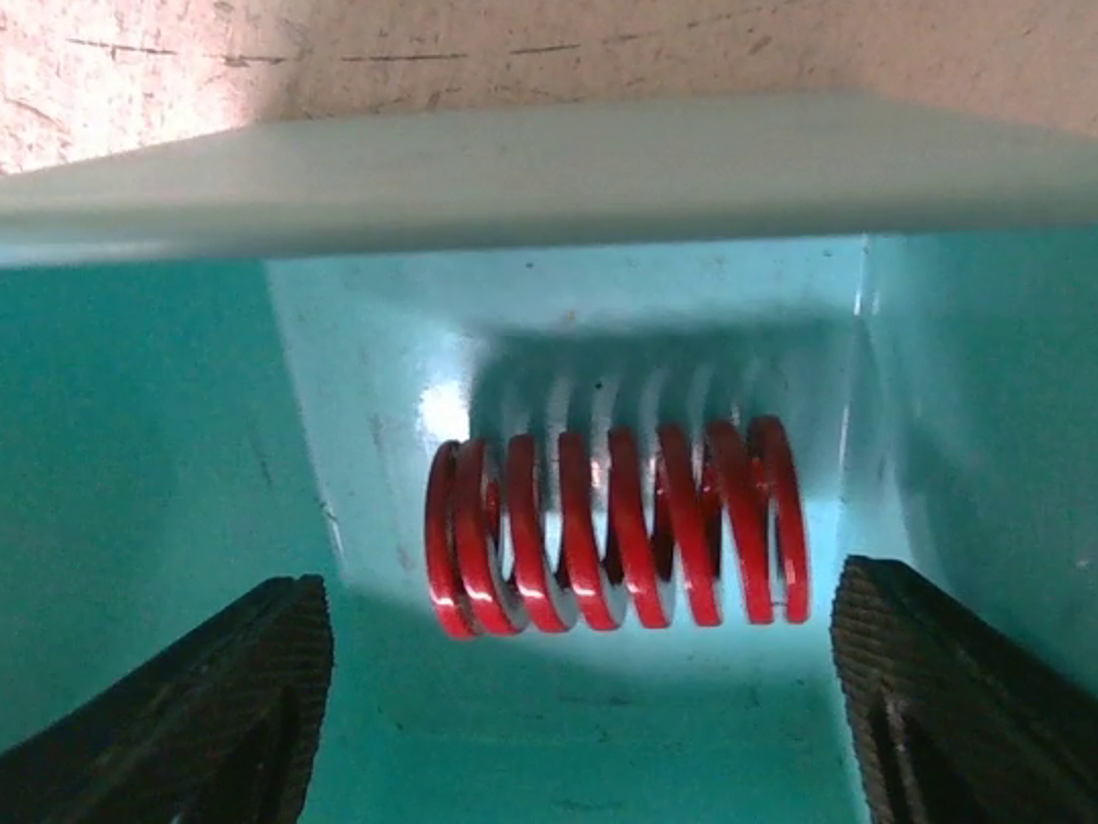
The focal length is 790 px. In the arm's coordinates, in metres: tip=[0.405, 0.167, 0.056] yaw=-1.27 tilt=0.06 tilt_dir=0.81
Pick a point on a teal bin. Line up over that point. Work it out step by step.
Teal bin: at (966, 310)
Where the gripper would land: (575, 486)
Offset right in the picture ≈ 0.046 m
Offset up in the picture ≈ 0.034 m
Picture right, in the arm's axes = (cos(yaw), sin(yaw)) = (cos(-1.27), sin(-1.27)) = (0.296, -0.955)
Picture up, in the arm's axes = (-sin(yaw), cos(yaw)) = (0.955, 0.296)
Move = offset right × picture right + offset up × picture up = 0.046 × (0.296, -0.955) + 0.034 × (0.955, 0.296) = (0.046, -0.034) m
Goal = tip + move = (0.405, 0.167) + (0.046, -0.034) = (0.451, 0.133) m
Length of the move = √(0.046² + (-0.034)²) = 0.057 m
Lined up before moving (within 0.02 m)? 0.057 ≥ 0.02, so no
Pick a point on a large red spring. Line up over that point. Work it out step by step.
Large red spring: at (489, 591)
Where the gripper would land: (575, 486)
Offset right in the picture ≈ -0.012 m
Offset up in the picture ≈ -0.013 m
Picture right, in the arm's axes = (cos(yaw), sin(yaw)) = (cos(-1.27), sin(-1.27)) = (0.296, -0.955)
Picture up, in the arm's axes = (-sin(yaw), cos(yaw)) = (0.955, 0.296)
Move = offset right × picture right + offset up × picture up = -0.012 × (0.296, -0.955) + (-0.013) × (0.955, 0.296) = (-0.016, 0.008) m
Goal = tip + move = (0.405, 0.167) + (-0.016, 0.008) = (0.389, 0.175) m
Length of the move = √((-0.016)² + 0.008²) = 0.018 m
Lined up before moving (within 0.02 m)? 0.018 < 0.02, so yes
